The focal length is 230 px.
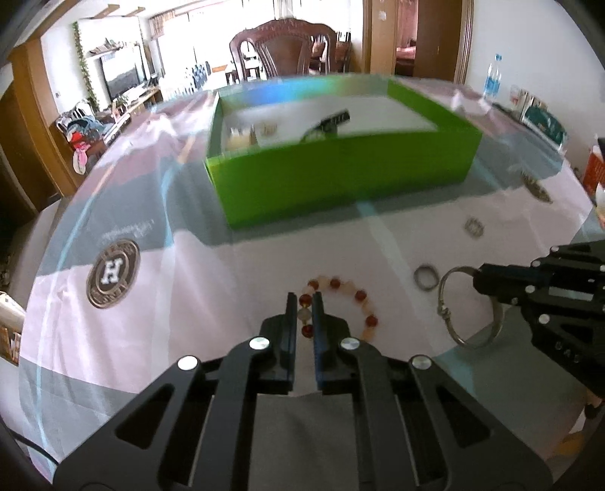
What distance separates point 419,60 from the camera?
2.222 meters

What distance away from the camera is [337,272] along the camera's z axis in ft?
0.553

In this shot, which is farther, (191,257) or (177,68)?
(177,68)

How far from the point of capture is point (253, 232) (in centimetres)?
19.5

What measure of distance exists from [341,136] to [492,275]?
14.6cm

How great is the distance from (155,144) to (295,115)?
26.9 centimetres

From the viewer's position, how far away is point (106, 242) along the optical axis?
0.659ft

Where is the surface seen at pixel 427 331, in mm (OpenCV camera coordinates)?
(85, 63, 133)

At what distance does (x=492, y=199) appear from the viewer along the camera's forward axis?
0.700ft

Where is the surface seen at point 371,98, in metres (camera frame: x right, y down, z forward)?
(0.112, -0.232, 0.320)

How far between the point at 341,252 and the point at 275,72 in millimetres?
956

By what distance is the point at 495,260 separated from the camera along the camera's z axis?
16.2 centimetres

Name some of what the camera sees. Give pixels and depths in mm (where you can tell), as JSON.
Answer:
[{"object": "chair", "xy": [284, 49], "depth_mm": 729}, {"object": "small plain ring", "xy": [426, 277]}, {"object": "green box", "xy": [340, 178], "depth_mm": 183}, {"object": "water bottle", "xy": [494, 79]}, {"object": "beaded silver ring", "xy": [473, 227]}]

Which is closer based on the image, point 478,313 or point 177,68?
point 478,313

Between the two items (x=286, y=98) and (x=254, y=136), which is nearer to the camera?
(x=254, y=136)

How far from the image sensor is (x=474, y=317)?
13.4 cm

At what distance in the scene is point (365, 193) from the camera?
0.676 feet

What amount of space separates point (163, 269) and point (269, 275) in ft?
0.321
